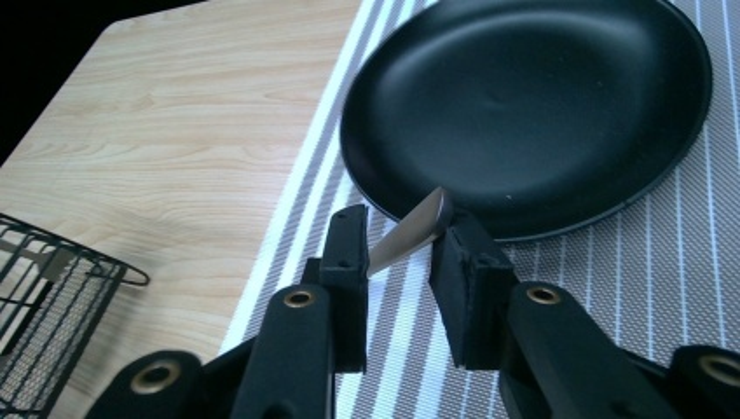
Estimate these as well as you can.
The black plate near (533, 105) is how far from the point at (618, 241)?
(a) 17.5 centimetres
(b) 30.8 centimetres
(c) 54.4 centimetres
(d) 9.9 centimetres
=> (d)
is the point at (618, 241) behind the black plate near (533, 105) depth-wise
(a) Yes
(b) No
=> (b)
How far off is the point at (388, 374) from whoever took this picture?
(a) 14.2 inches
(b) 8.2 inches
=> (b)
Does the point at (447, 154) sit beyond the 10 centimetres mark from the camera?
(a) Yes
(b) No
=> (a)
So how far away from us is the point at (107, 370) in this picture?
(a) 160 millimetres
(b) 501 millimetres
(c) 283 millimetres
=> (c)
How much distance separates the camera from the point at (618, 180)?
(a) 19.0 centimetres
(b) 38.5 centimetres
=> (a)
